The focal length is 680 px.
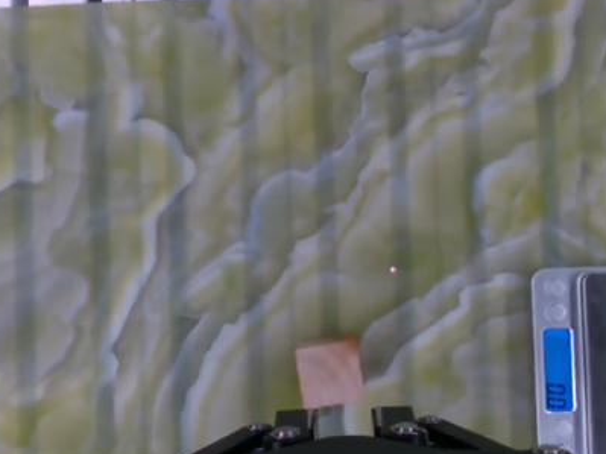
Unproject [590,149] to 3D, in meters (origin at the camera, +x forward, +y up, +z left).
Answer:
(0.362, 0.042, -0.154)

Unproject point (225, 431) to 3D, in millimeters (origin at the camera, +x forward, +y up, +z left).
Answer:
(364, -108, 41)

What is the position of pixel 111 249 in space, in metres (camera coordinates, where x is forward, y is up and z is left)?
(0.373, -0.012, 0.101)

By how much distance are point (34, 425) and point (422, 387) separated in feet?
0.675

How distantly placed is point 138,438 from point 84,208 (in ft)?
0.409

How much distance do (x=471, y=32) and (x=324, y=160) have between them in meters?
0.105

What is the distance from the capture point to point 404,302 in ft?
1.192

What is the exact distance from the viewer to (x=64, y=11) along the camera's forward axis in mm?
382

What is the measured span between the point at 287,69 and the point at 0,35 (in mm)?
154

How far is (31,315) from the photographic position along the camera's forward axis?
14.70 inches

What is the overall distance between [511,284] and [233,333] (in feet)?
0.495

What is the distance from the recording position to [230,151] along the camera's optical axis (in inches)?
14.67

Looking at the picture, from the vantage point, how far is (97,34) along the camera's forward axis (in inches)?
14.97

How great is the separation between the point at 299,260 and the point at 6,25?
0.201 meters

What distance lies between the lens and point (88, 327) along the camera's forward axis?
0.371 m

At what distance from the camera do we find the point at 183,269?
0.370m

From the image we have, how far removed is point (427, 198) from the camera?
1.199ft

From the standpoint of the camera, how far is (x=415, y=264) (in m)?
0.364
